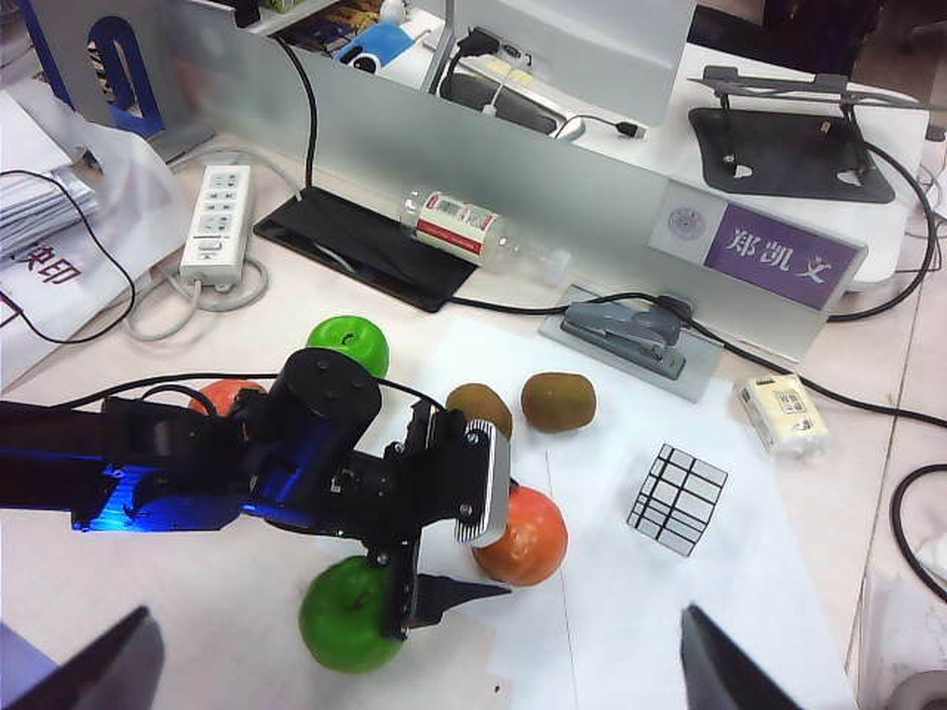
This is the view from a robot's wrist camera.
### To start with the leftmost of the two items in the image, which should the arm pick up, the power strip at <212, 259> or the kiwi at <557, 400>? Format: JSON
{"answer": "the power strip"}

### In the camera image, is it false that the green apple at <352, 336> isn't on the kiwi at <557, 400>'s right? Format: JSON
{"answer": "no"}

